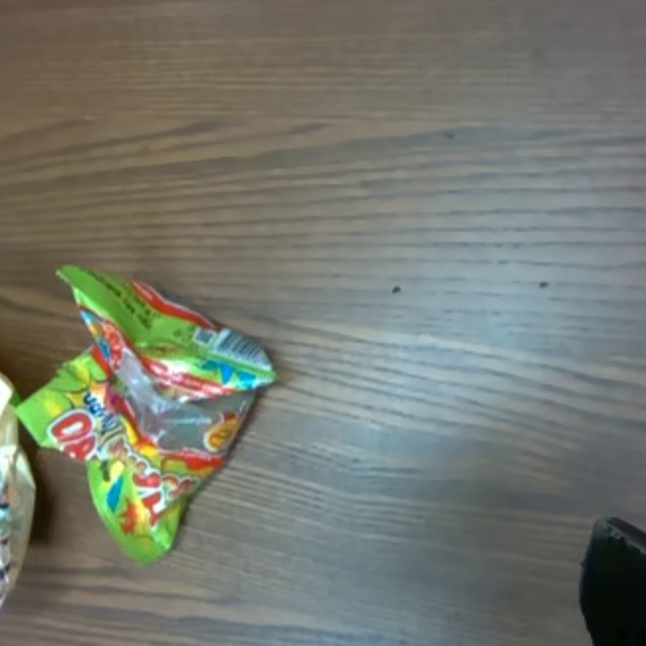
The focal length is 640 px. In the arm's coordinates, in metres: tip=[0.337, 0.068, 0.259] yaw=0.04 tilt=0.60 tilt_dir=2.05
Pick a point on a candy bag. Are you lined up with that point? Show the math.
Candy bag: pixel (145, 409)
Going straight down, the gripper lands at: (408, 432)
Error right in the picture ≈ -0.136 m
Error up in the picture ≈ 0.012 m
Picture right, in the arm's axes = (cos(yaw), sin(yaw)) = (cos(0.04), sin(0.04)) = (0.999, 0.040)
Picture up, in the arm's axes = (-sin(yaw), cos(yaw)) = (-0.040, 0.999)
Move = error right * picture right + error up * picture up = -0.136 * (0.999, 0.040) + 0.012 * (-0.040, 0.999) = (-0.136, 0.007) m
New position = tip + move = (0.337, 0.068) + (-0.136, 0.007) = (0.201, 0.075) m
Distance to move = sqrt((-0.136)^2 + 0.007^2) = 0.136 m
Lined up (within 0.02 m)? 0.136 >= 0.02, so no
